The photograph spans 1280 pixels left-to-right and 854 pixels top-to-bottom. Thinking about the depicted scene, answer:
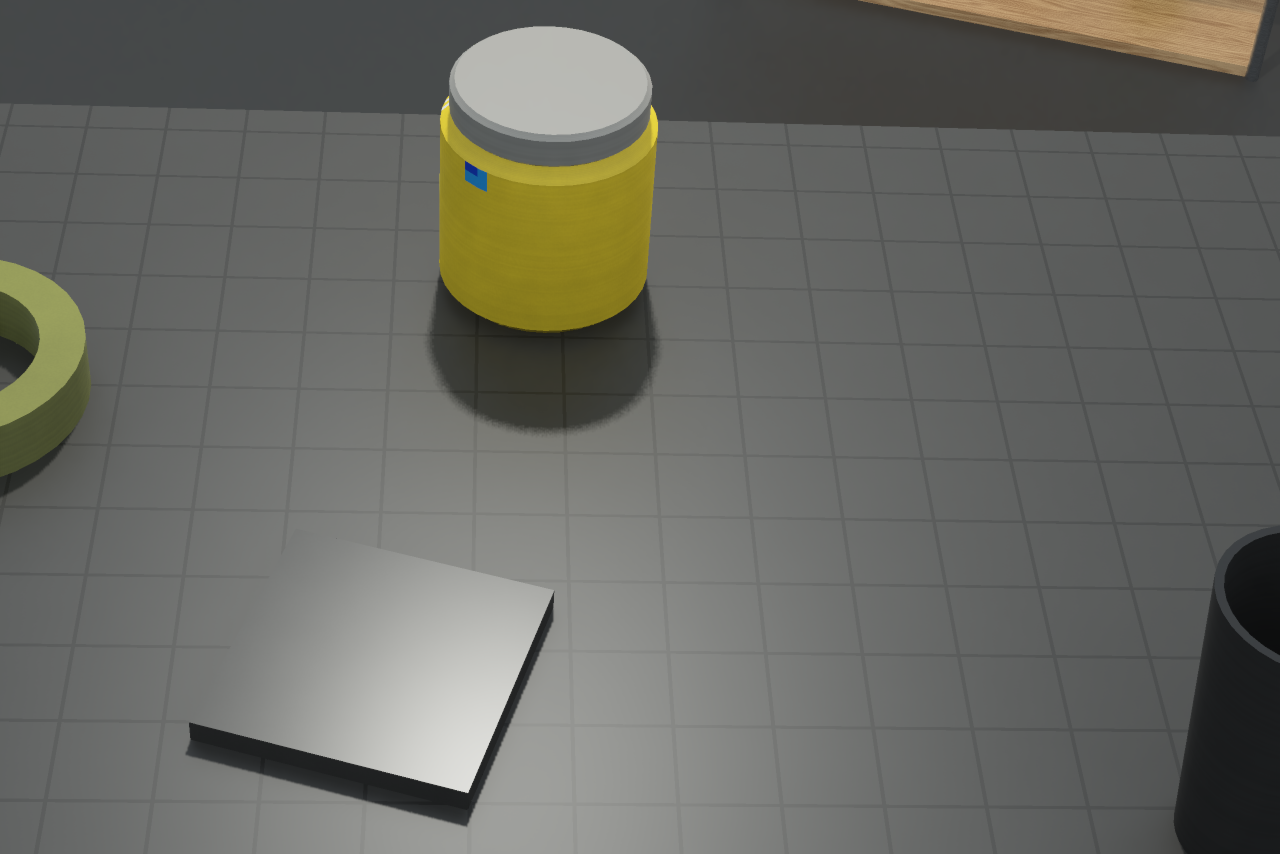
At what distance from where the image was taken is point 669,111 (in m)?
2.58

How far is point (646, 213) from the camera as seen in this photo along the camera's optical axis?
990 mm

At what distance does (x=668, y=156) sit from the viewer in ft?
3.61

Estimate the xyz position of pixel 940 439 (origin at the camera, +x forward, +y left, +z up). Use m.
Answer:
(0.968, -0.118, -0.005)

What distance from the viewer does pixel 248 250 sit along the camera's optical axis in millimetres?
1031

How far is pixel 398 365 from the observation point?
98.2cm

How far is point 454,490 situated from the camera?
93.0 cm

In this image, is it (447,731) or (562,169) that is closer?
(447,731)

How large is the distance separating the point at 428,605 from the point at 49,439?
16.9 cm

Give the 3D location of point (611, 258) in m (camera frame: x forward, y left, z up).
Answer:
(0.981, 0.011, 0.067)

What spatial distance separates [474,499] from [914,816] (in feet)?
0.69

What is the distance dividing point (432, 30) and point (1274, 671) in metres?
2.04

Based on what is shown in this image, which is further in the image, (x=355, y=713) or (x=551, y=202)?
(x=551, y=202)

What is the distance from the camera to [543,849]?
0.81 meters

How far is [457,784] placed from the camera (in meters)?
0.81

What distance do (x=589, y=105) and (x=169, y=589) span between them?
9.66 inches

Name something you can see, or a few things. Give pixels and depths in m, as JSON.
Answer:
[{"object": "jar", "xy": [546, 178], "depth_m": 0.946}]

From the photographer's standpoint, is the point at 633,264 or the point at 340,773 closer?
the point at 340,773
